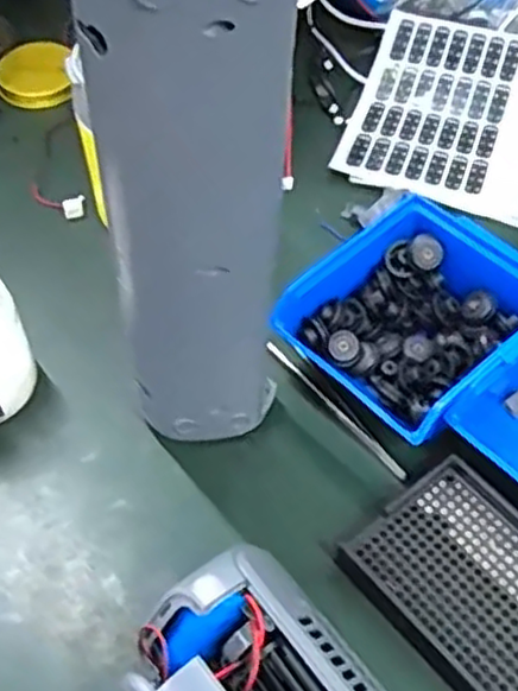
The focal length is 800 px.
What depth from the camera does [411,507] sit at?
1.460 ft

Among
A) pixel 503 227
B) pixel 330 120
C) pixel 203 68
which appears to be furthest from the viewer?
pixel 330 120

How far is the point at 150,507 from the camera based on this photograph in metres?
0.462

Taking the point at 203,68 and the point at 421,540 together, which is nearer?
the point at 203,68

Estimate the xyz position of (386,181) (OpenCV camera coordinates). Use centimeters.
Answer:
(9.6, -12.4, 62.4)

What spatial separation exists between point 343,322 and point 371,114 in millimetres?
243

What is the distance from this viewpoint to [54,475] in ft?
1.561

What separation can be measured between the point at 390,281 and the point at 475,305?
0.055m

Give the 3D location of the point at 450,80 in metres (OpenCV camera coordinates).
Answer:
(0.158, -0.219, 0.687)

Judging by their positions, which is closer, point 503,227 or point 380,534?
point 380,534

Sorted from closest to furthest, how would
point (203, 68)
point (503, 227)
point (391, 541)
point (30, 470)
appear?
point (203, 68), point (391, 541), point (30, 470), point (503, 227)

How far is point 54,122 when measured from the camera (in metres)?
0.666

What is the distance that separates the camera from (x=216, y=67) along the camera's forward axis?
282 mm

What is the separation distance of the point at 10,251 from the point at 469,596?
1.367ft

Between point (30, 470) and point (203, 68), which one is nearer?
point (203, 68)

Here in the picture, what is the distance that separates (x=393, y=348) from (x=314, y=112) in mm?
248

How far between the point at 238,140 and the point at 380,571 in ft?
0.795

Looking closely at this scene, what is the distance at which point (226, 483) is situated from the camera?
48.8 centimetres

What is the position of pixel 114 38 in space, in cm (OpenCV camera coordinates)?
(-4.9, -10.3, 27.6)

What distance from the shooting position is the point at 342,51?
716 millimetres

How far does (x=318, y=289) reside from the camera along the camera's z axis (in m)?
0.492

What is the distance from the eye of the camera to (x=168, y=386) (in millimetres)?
449

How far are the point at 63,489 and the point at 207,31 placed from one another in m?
0.292
